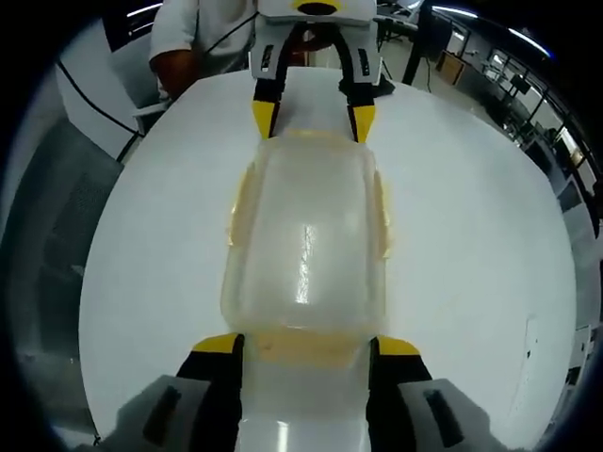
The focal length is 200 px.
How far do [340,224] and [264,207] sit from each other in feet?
0.201

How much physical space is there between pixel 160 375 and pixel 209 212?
15.1cm

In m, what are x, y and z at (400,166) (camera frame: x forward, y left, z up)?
(0.178, -0.102, 0.079)

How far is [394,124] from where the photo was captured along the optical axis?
206 mm

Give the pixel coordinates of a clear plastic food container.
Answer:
[303, 235]

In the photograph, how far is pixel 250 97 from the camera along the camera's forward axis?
0.230 metres

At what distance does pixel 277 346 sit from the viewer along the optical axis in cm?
11.9

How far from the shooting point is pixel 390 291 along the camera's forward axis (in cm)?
13.2

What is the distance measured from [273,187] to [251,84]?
0.821ft

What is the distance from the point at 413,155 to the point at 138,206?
31.3cm

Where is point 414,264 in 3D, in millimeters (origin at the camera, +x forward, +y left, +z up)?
(140, -89, -18)

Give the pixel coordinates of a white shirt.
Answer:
[203, 38]

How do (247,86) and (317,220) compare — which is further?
(247,86)

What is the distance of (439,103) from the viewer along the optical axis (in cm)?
25.5

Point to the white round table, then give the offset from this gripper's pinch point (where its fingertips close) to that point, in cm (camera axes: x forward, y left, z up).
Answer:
(471, 235), offset (2.2, -16.2, 6.2)

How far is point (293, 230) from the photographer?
0.149 m

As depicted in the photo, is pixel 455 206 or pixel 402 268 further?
pixel 455 206

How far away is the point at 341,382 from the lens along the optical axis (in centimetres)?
11.0

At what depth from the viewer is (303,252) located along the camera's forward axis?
143mm

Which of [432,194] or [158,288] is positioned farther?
[432,194]
